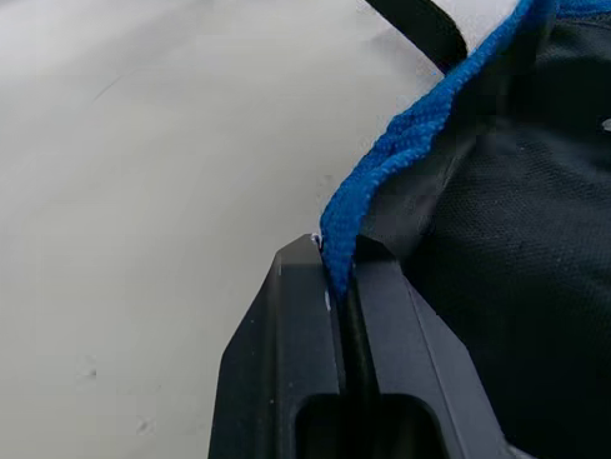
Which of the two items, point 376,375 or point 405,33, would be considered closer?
point 376,375

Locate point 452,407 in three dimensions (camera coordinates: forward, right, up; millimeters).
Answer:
(60, 17, -21)

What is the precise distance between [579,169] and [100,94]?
198 mm

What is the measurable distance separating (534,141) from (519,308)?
6.0 centimetres

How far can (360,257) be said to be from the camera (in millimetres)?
78

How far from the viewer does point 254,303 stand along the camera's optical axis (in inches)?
2.88

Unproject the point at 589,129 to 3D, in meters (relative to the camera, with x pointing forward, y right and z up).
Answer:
(0.153, 0.086, 0.031)

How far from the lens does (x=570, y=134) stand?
152mm

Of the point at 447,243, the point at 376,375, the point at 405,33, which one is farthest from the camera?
the point at 405,33

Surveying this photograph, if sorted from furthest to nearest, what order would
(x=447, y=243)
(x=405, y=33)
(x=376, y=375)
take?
(x=405, y=33) → (x=447, y=243) → (x=376, y=375)

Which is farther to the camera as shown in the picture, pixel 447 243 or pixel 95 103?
pixel 95 103

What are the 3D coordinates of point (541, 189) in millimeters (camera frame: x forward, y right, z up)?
(137, 64, 11)

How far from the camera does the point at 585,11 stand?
18.8cm

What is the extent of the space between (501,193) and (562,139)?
3.5 centimetres

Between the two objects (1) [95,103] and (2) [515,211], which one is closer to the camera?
(2) [515,211]

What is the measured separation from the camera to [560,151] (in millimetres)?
148

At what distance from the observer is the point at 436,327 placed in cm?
6.9

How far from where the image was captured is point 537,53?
163mm

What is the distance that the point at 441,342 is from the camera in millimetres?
67

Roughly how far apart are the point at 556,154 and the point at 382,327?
10.8 centimetres

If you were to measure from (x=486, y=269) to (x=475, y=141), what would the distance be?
4.5 centimetres

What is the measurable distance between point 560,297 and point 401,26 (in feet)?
0.432

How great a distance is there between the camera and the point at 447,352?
6.6cm
